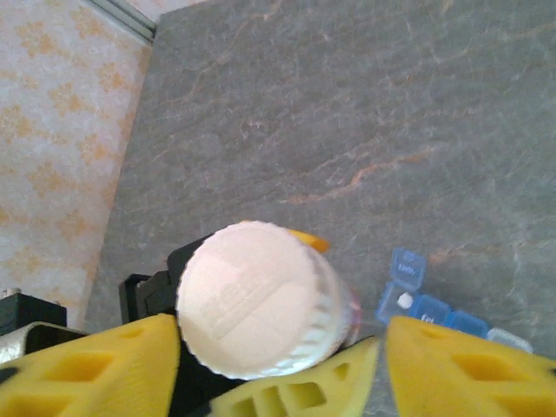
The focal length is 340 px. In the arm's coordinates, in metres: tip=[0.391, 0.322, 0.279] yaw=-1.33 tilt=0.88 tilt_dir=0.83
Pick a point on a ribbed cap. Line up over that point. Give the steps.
Ribbed cap: at (252, 308)
Spot straight below the gripper: (282, 333)
Error right in the picture ~ -0.001 m
Error up in the picture ~ 0.008 m
Picture right, in the arm's axes = (cos(yaw), sin(yaw)) = (cos(-1.33), sin(-1.33)) = (0.238, -0.971)
Picture up, in the arm's axes = (-sin(yaw), cos(yaw)) = (0.971, 0.238)
Move = error right * picture right + error up * picture up = -0.001 * (0.238, -0.971) + 0.008 * (0.971, 0.238) = (0.008, 0.003) m
Target = tip + move = (0.391, 0.322) + (0.008, 0.003) = (0.399, 0.325) m
Length of the move = sqrt(0.008**2 + 0.003**2) = 0.009 m
Lined up to begin with (within 0.02 m)? 0.009 < 0.02, so yes
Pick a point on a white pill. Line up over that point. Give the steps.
White pill: at (404, 301)
Spot straight below the gripper: (282, 333)
Error right in the picture ~ -0.031 m (measured in the arm's xy plane; from this camera angle, the point appears right of the landing spot)
Error up in the picture ~ 0.001 m
Picture right, in the arm's axes = (cos(yaw), sin(yaw)) = (cos(-1.33), sin(-1.33)) = (0.238, -0.971)
Picture up, in the arm's axes = (-sin(yaw), cos(yaw)) = (0.971, 0.238)
Move = error right * picture right + error up * picture up = -0.031 * (0.238, -0.971) + 0.001 * (0.971, 0.238) = (-0.006, 0.030) m
Target = tip + move = (0.391, 0.322) + (-0.006, 0.030) = (0.385, 0.352) m
Length of the move = sqrt((-0.006)**2 + 0.030**2) = 0.031 m
Lined up to begin with (within 0.02 m)? 0.031 >= 0.02, so no
